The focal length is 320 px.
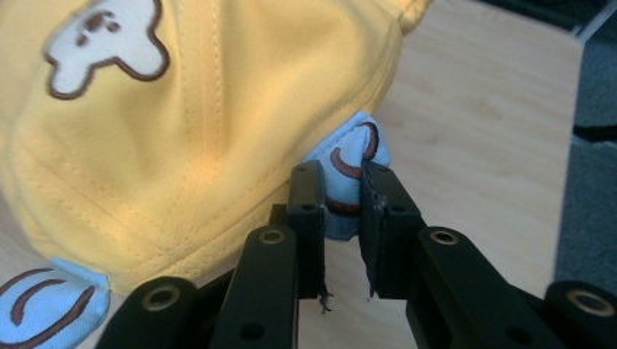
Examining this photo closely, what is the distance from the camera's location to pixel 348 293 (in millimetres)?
208

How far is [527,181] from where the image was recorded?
262 millimetres

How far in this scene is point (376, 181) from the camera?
90 millimetres

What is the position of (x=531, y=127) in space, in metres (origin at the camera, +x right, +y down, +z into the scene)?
(0.210, -0.044, 0.295)

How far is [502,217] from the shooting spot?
24.3 cm

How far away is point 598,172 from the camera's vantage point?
1.07 m

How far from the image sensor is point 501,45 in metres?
0.36

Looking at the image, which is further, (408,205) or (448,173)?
(448,173)

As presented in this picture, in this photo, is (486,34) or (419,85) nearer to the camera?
(419,85)

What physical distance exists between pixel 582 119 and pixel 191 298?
5.190 ft

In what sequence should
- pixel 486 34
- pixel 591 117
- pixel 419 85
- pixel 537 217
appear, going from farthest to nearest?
pixel 591 117 → pixel 486 34 → pixel 419 85 → pixel 537 217

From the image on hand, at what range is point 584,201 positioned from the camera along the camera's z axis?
1.00 metres

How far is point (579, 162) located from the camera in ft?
3.55

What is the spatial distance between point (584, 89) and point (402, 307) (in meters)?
1.59

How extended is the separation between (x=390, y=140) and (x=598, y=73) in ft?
5.39

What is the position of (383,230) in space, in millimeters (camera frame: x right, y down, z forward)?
(18, 14, 77)
